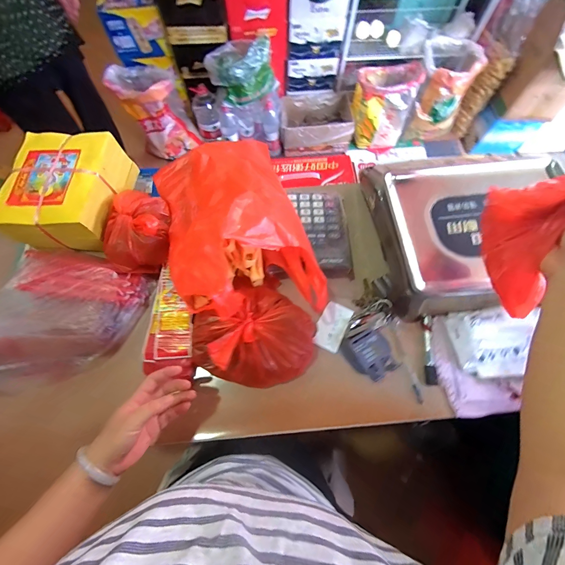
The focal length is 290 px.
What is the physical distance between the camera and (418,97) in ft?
5.005

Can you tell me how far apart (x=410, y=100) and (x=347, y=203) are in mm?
1215

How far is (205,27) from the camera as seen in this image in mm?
1318

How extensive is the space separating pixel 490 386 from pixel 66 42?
154.1 cm

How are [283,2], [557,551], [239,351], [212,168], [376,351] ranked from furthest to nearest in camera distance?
[283,2] → [212,168] → [376,351] → [239,351] → [557,551]

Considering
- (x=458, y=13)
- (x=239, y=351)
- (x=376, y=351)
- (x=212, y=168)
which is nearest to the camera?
(x=239, y=351)

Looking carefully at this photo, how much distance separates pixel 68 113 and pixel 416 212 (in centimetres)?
138.7

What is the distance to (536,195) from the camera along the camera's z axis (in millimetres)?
355

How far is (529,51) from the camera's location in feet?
4.354

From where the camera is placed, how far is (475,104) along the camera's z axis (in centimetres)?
163.4

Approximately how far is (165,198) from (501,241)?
56.9 centimetres

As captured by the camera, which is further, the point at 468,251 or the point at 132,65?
the point at 132,65

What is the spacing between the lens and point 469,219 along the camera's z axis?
514mm

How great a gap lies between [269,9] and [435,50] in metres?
0.853

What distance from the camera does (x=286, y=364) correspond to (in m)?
0.470

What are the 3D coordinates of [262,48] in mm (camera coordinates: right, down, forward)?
(-91, -1049, 1305)

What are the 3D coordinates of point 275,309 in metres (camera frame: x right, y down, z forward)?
(-0.011, 0.046, 0.494)

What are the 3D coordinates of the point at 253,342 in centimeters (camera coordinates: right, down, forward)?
(-4.6, 9.6, 46.5)

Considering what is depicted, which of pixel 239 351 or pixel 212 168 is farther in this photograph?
pixel 212 168

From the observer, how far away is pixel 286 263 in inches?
20.51

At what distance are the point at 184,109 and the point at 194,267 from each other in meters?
1.633

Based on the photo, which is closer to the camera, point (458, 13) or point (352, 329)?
point (352, 329)

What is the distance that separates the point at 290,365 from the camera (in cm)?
47.2
